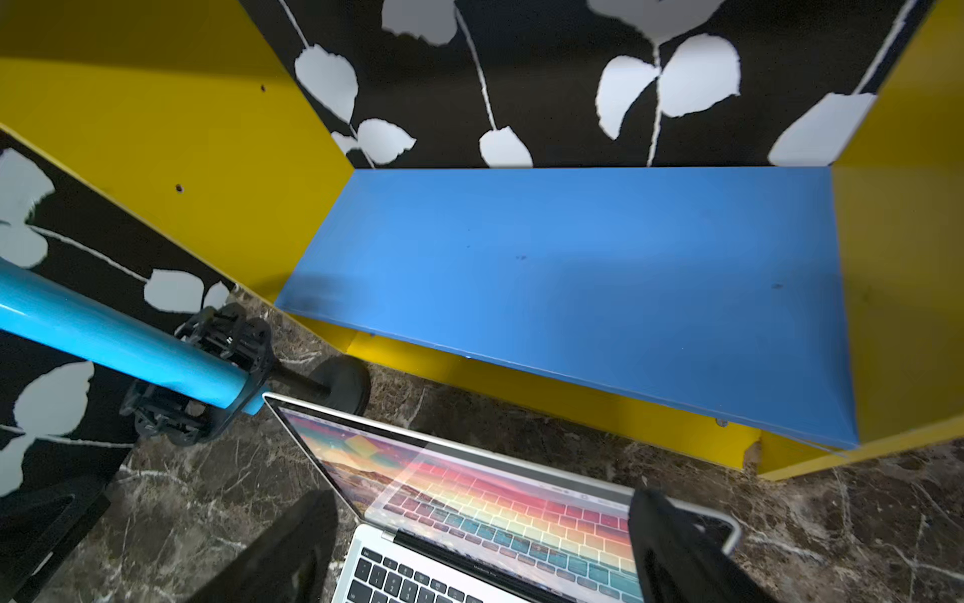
remaining TCP advance to the lid at 391,454 (cm)? Roughly is fine. Digits only.

10

How far do the fingertips need to slide left or right to match up with the lid at 391,454 (cm)? Roughly is fine. Digits only. Positive means left.

6

